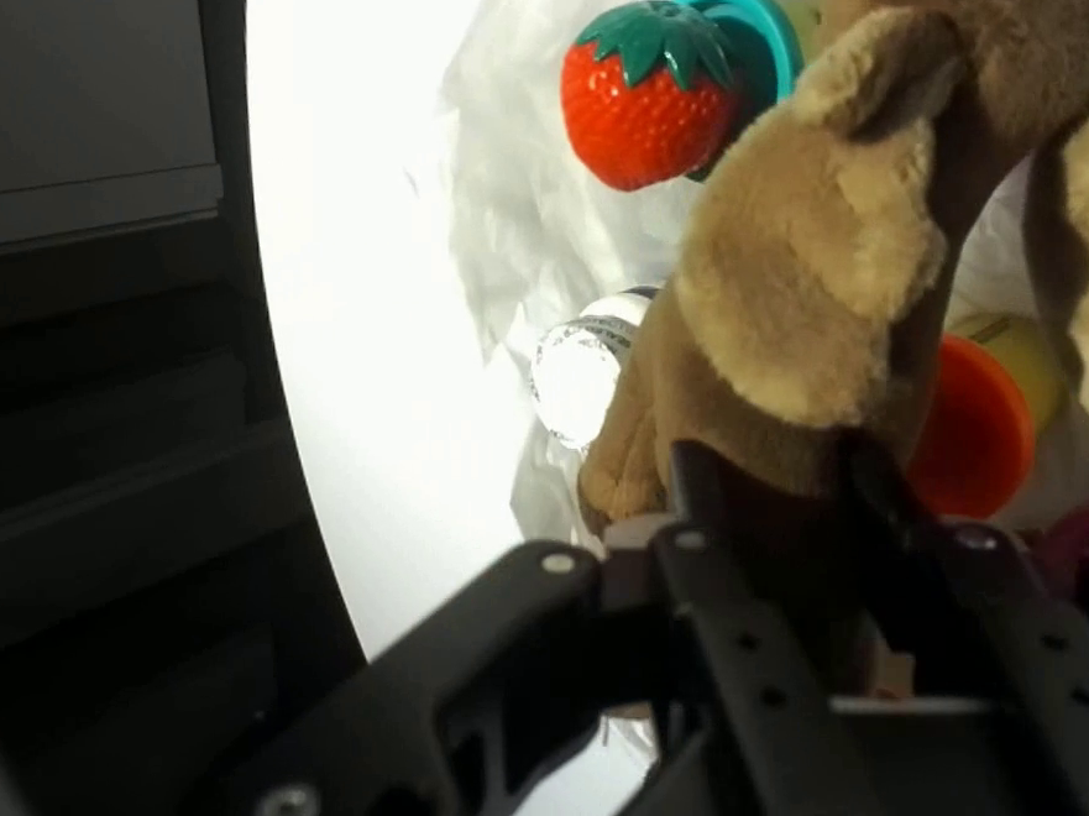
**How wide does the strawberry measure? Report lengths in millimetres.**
41 millimeters

